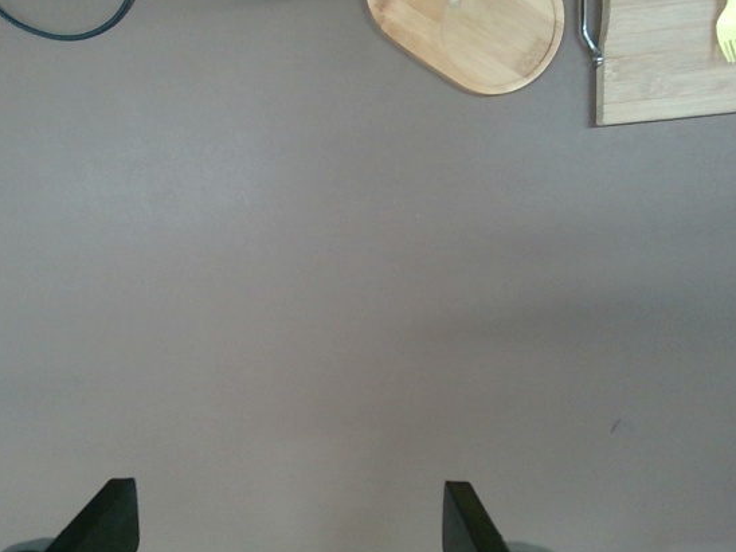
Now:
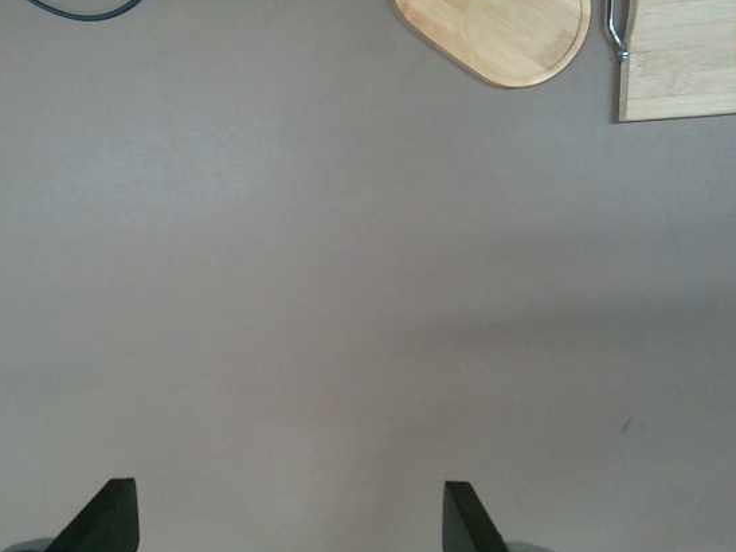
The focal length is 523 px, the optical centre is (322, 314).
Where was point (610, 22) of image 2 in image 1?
[584, 28]
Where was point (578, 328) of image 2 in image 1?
[563, 330]
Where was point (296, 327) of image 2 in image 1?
[284, 337]
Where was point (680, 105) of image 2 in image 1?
[656, 108]
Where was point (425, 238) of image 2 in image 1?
[409, 246]
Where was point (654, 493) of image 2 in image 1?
[646, 493]
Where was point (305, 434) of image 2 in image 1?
[296, 443]
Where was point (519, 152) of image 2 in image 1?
[499, 158]
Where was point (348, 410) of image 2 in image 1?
[338, 418]
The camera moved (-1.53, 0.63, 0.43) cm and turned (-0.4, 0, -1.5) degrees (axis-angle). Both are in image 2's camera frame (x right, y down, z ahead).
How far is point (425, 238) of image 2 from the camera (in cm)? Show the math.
Match in image 1: (409, 246)
Lens distortion: small
Corrected for the turn = (409, 246) rotated by (0.4, 0, 1.5) degrees = (411, 245)
Parallax in x = 411 - 425 = -14 px
Pixels from centre = 411 - 322 = 89 px
Depth = (focal length · move right - pixels from centre · move ahead) / parallax = (523 · (-1.53) - 89 · 0.43) / (-14) = (-800.19 - 38.27) / (-14) = -838.46 / (-14) = 59.9 cm
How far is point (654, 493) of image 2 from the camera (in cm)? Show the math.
Match in image 1: (646, 493)
Lens distortion: small
Corrected for the turn = (646, 493) rotated by (0.4, 0, 1.5) degrees = (640, 497)
Parallax in x = 640 - 654 = -14 px
Pixels from centre = 640 - 322 = 318 px
Depth = (focal length · move right - pixels from centre · move ahead) / parallax = (523 · (-1.53) - 318 · 0.43) / (-14) = (-800.19 - 136.74) / (-14) = -936.93 / (-14) = 66.9 cm
